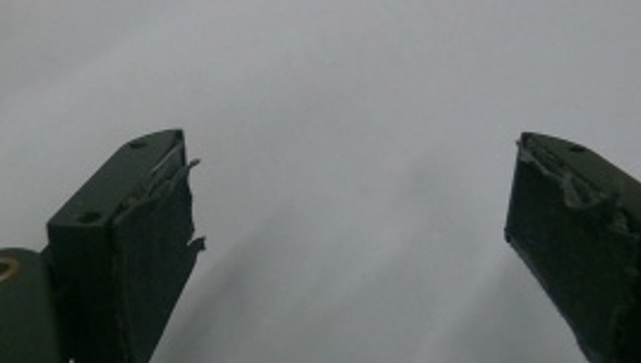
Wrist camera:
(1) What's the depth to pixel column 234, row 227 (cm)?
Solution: 12.9 centimetres
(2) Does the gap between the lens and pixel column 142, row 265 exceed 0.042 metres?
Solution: Yes
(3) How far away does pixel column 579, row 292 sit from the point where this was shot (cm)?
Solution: 8.2 centimetres
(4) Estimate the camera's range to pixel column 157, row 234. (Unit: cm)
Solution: 8.3 centimetres
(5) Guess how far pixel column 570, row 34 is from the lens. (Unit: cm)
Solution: 17.1 centimetres
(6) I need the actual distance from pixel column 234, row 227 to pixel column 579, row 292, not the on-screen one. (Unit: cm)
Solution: 7.8 centimetres
